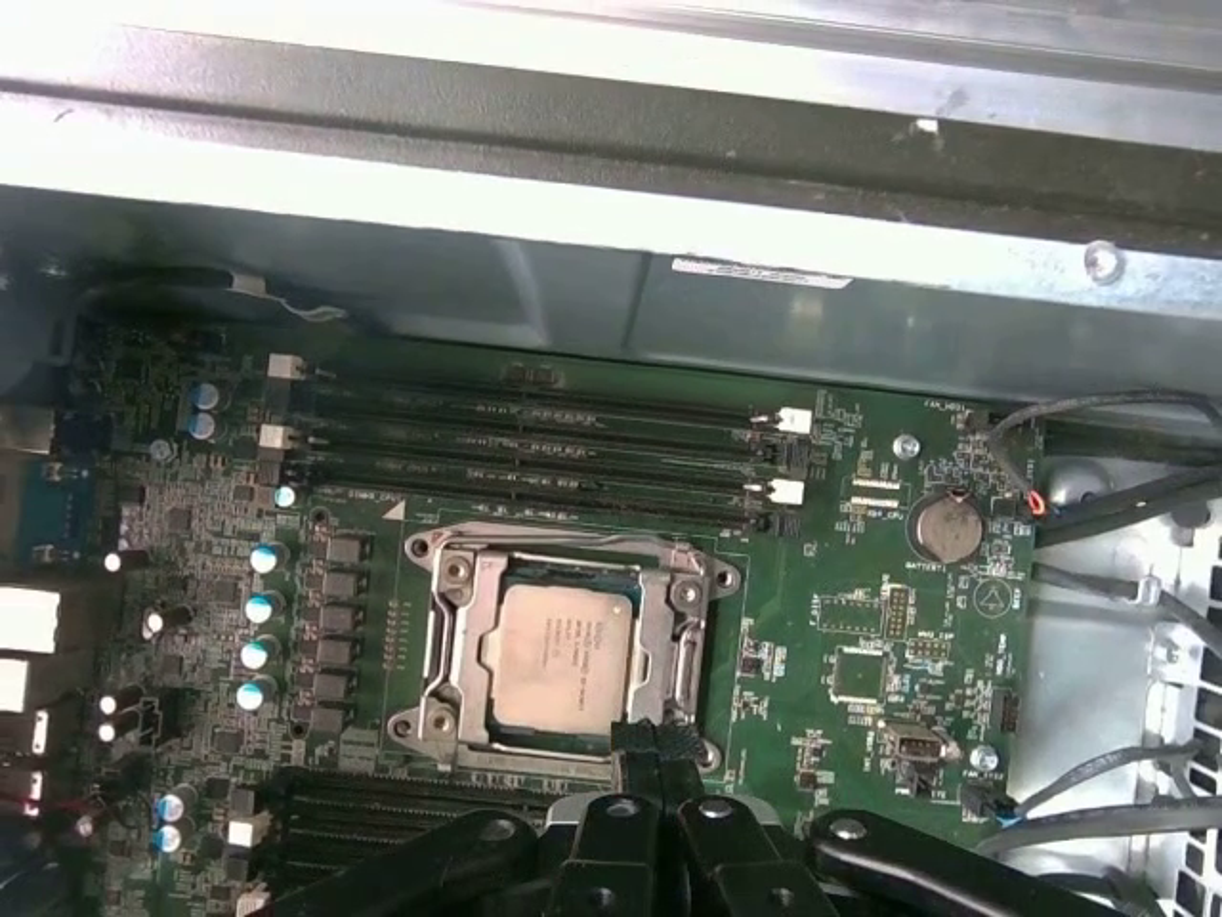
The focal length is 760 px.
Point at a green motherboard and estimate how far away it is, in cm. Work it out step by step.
Location: (850, 526)
Edge pixels: (121, 620), (1024, 603)
Span in the image = √((1024 - 121)² + (620 - 603)²) = 903 px
Real span ≈ 28.6 cm
Distance from the camera = focal length × real span / span in the image = 760 × 28.6 / 903 = 24.1 cm
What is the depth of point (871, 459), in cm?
23.9
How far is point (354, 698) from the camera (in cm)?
23.6
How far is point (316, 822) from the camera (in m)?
0.231
